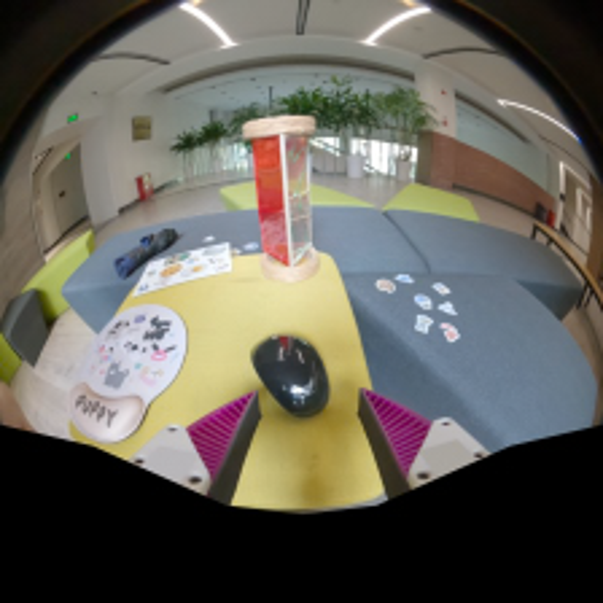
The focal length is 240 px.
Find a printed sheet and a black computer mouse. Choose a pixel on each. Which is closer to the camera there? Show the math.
Printed sheet: at (130, 356), depth ≈ 24.9 cm
Black computer mouse: at (292, 372), depth ≈ 19.6 cm
Depths: 19.6 < 24.9
Closer to the camera: black computer mouse
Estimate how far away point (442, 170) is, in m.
3.322
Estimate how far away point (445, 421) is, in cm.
8.8
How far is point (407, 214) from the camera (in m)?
0.800
